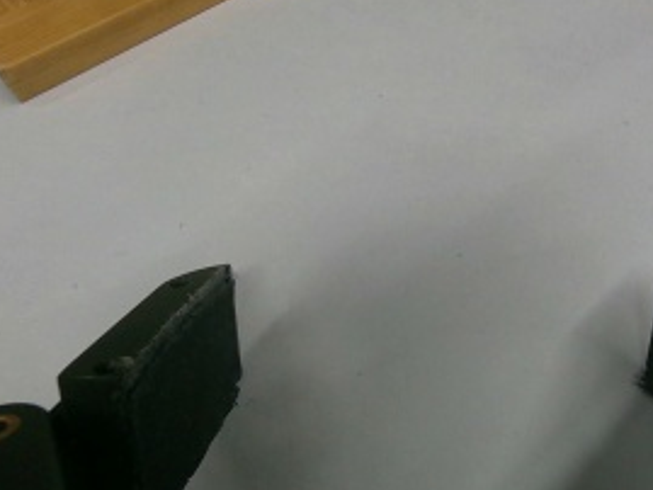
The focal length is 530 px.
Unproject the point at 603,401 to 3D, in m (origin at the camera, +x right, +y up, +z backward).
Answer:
(0.054, -0.031, -0.095)

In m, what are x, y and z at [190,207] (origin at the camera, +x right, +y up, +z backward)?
(-0.031, 0.009, -0.127)

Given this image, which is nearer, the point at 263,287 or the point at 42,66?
the point at 263,287

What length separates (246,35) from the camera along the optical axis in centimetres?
15.4

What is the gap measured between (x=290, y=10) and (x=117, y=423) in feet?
0.43

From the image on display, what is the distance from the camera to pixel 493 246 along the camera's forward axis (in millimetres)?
114

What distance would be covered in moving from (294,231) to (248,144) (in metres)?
0.03

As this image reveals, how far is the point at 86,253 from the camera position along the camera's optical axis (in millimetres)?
124

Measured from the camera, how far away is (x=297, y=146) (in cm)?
13.3

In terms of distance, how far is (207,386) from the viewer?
0.08 metres

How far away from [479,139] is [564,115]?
2.4cm

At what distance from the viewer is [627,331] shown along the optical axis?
3.98 inches

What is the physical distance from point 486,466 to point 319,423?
0.106 feet

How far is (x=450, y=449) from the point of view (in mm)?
95

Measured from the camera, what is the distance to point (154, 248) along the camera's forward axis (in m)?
0.12

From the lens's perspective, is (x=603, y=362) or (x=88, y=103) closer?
(x=603, y=362)

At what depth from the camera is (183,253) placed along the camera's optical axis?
0.12 metres

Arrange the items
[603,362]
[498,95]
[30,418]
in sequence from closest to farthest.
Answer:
1. [30,418]
2. [603,362]
3. [498,95]

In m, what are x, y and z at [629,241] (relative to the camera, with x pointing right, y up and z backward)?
(0.068, 0.001, -0.111)

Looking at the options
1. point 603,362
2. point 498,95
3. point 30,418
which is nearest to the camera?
point 30,418

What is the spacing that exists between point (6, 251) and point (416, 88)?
0.10 metres

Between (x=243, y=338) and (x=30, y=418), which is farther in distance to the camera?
(x=243, y=338)

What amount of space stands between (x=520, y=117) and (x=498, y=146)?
0.038 feet
